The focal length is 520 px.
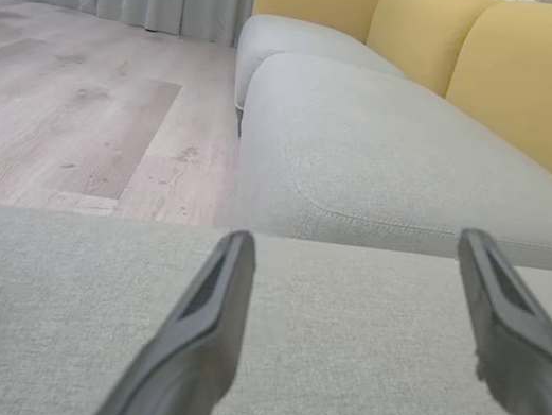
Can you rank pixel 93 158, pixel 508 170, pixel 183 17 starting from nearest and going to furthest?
pixel 508 170 → pixel 93 158 → pixel 183 17

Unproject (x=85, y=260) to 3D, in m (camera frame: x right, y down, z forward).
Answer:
(-0.114, 0.032, 0.334)

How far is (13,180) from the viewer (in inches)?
48.25

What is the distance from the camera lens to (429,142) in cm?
82.3

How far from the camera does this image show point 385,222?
590 mm

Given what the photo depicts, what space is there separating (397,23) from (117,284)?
2156mm

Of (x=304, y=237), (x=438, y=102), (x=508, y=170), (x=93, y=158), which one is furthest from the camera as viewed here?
(x=93, y=158)

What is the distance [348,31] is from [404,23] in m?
0.60

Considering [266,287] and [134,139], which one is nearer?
[266,287]

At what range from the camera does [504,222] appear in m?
0.63

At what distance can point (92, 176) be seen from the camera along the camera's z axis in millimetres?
1316

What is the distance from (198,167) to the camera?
1.52 m

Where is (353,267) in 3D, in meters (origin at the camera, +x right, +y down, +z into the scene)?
(0.059, 0.046, 0.389)

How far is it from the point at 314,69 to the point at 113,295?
3.439 ft

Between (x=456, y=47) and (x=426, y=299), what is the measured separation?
146.5 cm

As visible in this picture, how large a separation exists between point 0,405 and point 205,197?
44.30 inches

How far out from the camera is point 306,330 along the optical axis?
0.30 metres

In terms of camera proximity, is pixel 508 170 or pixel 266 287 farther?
pixel 508 170

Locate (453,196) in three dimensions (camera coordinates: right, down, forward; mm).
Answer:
(231, -14, 648)

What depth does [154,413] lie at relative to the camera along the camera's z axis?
69mm

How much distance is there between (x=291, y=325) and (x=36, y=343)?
0.13 meters

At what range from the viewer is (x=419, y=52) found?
1856 millimetres
